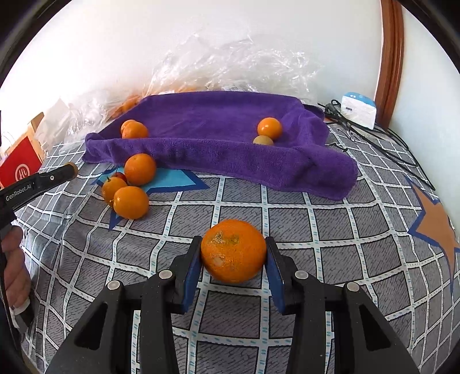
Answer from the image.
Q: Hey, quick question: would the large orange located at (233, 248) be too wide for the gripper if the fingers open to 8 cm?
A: no
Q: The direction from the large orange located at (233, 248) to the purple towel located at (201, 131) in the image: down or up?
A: up
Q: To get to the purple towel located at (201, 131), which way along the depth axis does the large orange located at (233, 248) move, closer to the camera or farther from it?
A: farther
